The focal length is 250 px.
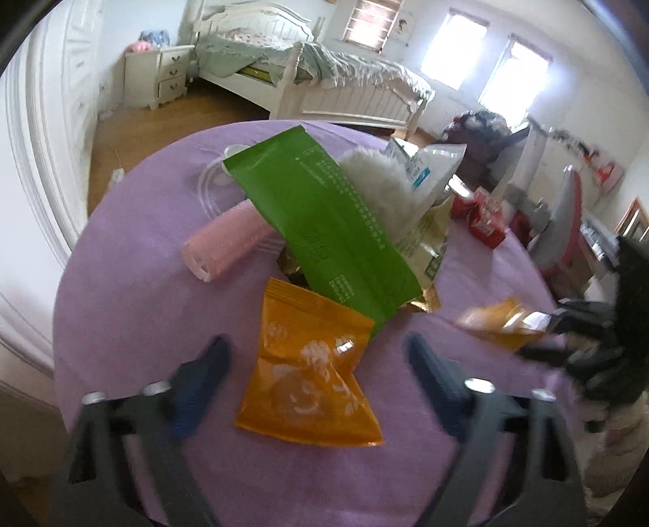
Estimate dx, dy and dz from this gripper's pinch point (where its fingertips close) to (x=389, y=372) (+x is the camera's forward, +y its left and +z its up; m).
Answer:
(0.008, -0.043, -0.026)

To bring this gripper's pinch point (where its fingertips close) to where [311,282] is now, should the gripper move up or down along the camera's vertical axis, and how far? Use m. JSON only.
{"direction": "up", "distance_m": 0.029}

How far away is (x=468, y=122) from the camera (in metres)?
2.05

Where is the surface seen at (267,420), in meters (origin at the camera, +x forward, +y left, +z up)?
(0.091, 0.022, -0.064)

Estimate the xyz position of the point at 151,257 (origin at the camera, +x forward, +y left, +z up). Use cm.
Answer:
(13.0, 10.3, 0.9)

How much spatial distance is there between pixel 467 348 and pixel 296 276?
0.476ft

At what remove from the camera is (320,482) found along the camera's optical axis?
8.9 cm

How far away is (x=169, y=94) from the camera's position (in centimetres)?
155.7

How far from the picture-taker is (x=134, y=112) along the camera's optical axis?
1.40 metres

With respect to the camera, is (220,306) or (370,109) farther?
(370,109)

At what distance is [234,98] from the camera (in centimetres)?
188.7

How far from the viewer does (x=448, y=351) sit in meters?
0.16

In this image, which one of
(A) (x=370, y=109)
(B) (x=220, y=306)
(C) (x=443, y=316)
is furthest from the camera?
(A) (x=370, y=109)

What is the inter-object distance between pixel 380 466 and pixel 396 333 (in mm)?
87

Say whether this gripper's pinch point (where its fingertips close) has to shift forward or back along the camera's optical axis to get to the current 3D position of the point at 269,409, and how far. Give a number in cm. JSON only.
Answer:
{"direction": "back", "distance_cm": 3.7}

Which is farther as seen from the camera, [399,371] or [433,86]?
[433,86]

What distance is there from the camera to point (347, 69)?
1.23 metres

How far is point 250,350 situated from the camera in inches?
4.79

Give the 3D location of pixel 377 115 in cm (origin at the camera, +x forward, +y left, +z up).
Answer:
(188.2, -52.7, 139.8)

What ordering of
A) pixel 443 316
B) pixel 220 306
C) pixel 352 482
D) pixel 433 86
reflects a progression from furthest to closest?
pixel 433 86 → pixel 443 316 → pixel 220 306 → pixel 352 482

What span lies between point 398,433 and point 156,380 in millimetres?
131

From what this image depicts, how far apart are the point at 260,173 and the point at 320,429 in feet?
0.48

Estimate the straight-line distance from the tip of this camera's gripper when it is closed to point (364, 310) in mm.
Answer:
28

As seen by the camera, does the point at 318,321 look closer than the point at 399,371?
Yes

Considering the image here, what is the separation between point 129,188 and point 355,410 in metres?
0.22

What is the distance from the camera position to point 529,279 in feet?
0.88

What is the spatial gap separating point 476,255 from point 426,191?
148 millimetres
